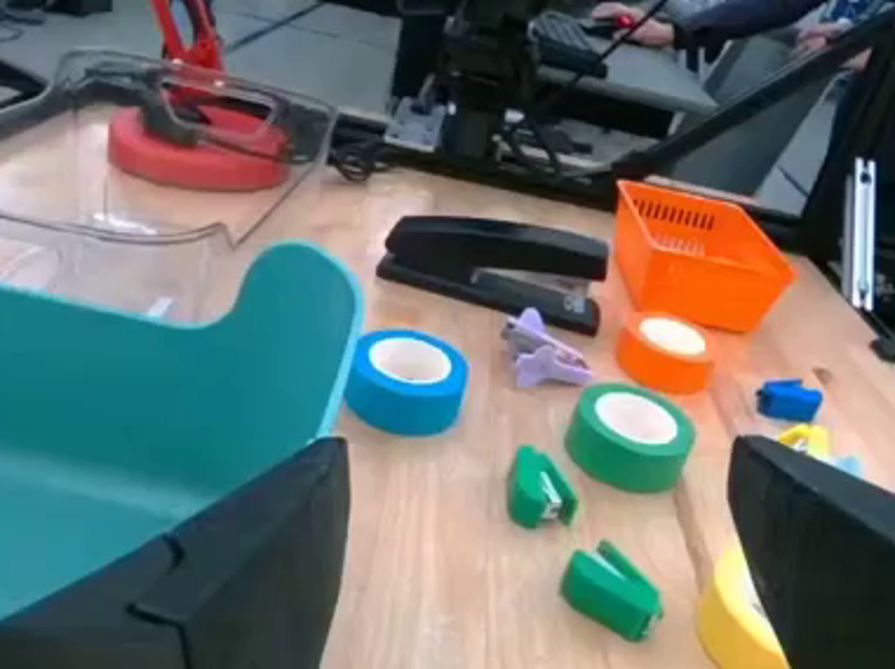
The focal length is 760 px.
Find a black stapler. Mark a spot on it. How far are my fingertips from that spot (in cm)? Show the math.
Where the fingertips would meet: pixel (537, 461), depth ~ 11.0 cm
Black stapler: pixel (447, 259), depth ~ 51.8 cm
Ahead = object depth - fingertip depth = 51.8 - 11.0 = 40.8 cm
Right of the fingertips ~ -2.3 cm
Down from the fingertips ~ -6.6 cm
Total distance = sqrt(ahead**2 + right**2 + down**2) = sqrt(40.8**2 + (-2.3)**2 + (-6.6)**2) = 41.4 cm
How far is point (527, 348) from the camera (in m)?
0.46
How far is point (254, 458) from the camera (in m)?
0.31
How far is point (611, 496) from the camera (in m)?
0.37
